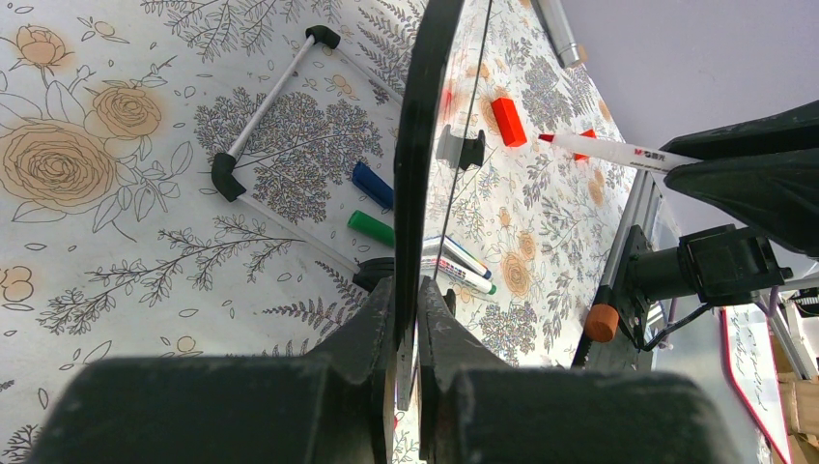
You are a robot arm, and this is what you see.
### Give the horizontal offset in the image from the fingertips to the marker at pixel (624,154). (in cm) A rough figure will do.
Right by 10cm

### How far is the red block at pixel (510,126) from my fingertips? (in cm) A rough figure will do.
33cm

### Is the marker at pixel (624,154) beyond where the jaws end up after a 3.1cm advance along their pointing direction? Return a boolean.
True

